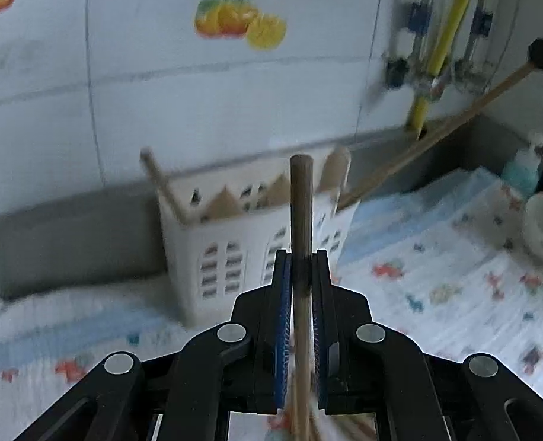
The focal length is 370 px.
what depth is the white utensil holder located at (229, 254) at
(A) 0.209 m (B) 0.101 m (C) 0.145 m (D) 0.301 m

D

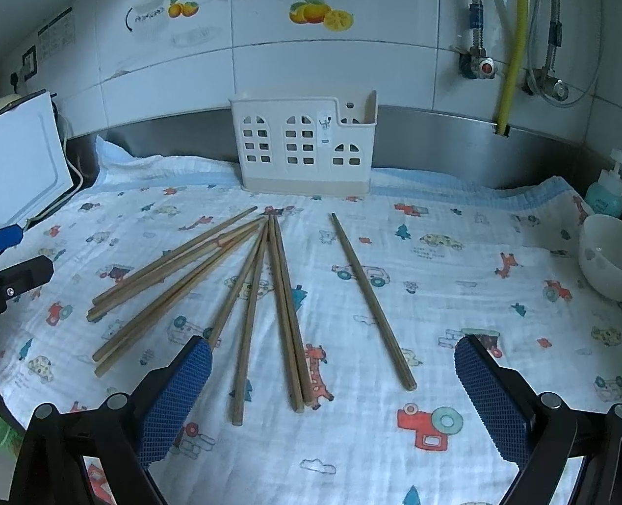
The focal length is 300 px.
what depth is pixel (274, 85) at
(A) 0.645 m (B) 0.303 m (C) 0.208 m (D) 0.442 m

D

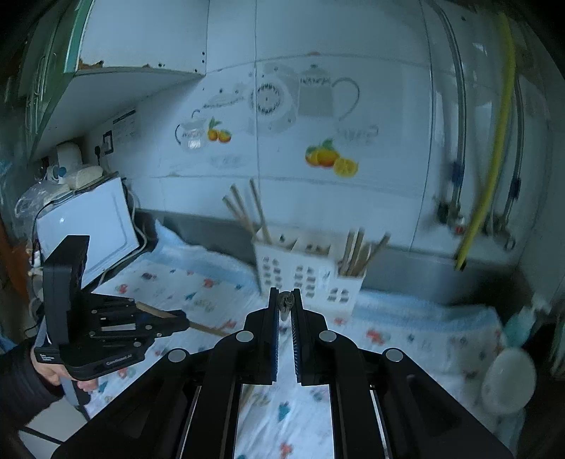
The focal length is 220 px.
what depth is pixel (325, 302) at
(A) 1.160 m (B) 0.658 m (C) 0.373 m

C

